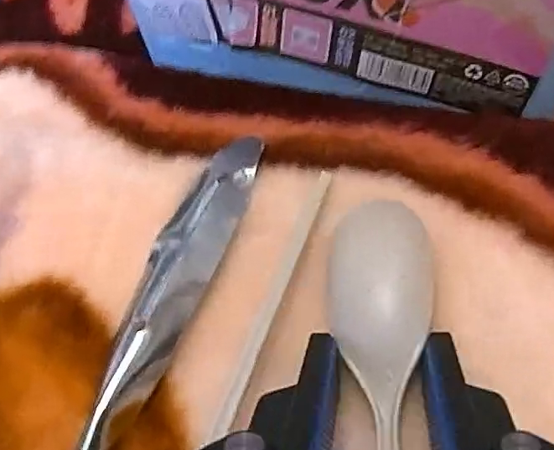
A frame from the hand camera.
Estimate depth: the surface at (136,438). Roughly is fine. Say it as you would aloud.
Thirteen centimetres.

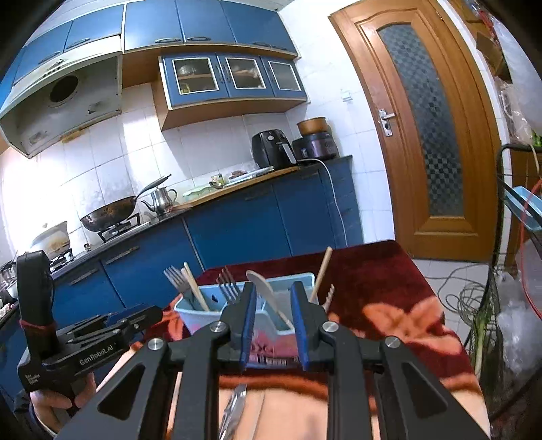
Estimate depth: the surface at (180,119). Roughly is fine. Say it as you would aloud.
One hundred two centimetres.

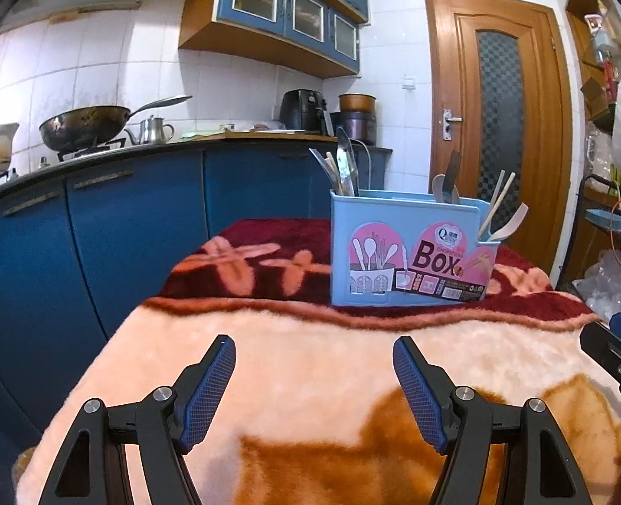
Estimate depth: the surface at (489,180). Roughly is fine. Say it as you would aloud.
One hundred nineteen centimetres.

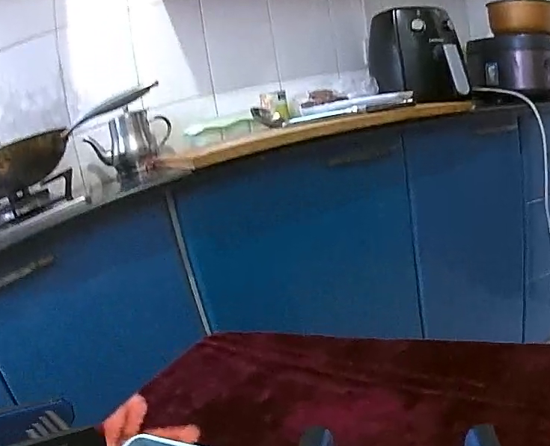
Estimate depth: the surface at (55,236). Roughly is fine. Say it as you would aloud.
Sixty-seven centimetres.

